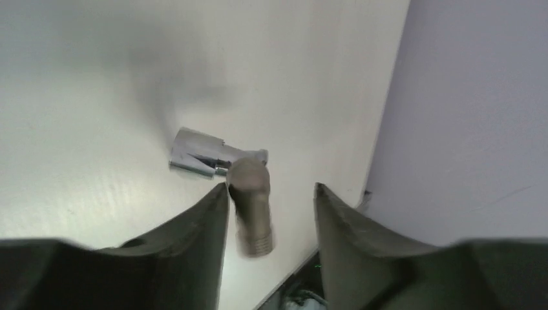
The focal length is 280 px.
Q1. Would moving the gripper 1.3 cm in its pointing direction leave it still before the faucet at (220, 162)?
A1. Yep.

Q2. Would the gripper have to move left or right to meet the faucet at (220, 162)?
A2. Left.

